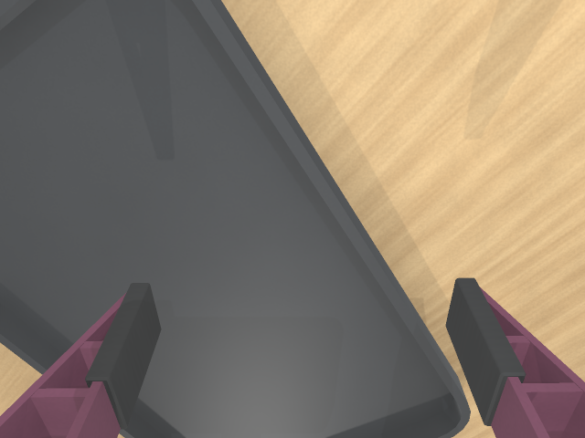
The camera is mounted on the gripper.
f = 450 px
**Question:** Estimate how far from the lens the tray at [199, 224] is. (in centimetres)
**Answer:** 14.8 centimetres.

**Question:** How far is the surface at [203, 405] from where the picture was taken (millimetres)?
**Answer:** 196 millimetres, roughly.

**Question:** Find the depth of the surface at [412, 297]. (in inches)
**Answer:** Around 6.6 inches.

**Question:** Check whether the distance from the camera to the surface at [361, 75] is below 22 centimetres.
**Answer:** Yes

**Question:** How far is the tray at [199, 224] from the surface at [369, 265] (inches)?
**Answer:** Straight line: 2.3 inches.

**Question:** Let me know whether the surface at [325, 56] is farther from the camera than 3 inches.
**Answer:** Yes

